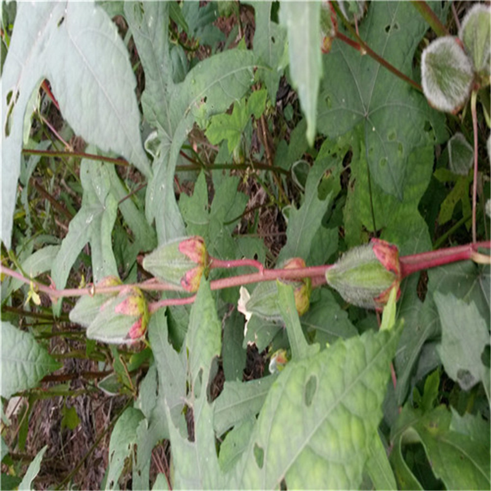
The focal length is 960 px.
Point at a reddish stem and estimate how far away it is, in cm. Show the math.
Position in the image: (475, 164)
Edge pixels: (474, 90), (474, 242)
Size in pixels = 242 - 90 = 152 px
True size: about 6.3 cm
Depth = focal length * true size / size in pixels = 960 * 6.3 / 152 = 39.8 cm
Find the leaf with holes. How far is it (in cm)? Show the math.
Position in the image: (306, 216)
Edge pixels: (291, 257), (324, 160)
Size in pixels = sqrt((324 - 291)^2 + (257 - 160)^2) = 102 px
True size: about 5.0 cm
Depth = focal length * true size / size in pixels = 960 * 5.0 / 102 = 47.1 cm
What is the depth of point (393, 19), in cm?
45.2
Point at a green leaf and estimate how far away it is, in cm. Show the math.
Position in the image: (188, 110)
Edge pixels: (158, 241), (232, 50)
Size in pixels = sqrt((232 - 158)^2 + (241 - 50)^2) = 205 px
True size: about 9.7 cm
Depth = focal length * true size / size in pixels = 960 * 9.7 / 205 = 45.4 cm
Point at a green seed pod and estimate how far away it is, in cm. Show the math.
Position in the image: (366, 274)
Edge pixels: (337, 291), (398, 255)
Size in pixels = sqrt((398 - 337)^2 + (291 - 255)^2) = 71 px
True size: about 3.0 cm
Depth = focal length * true size / size in pixels = 960 * 3.0 / 71 = 40.6 cm
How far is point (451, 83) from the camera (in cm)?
40.8
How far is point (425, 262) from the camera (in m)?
0.402
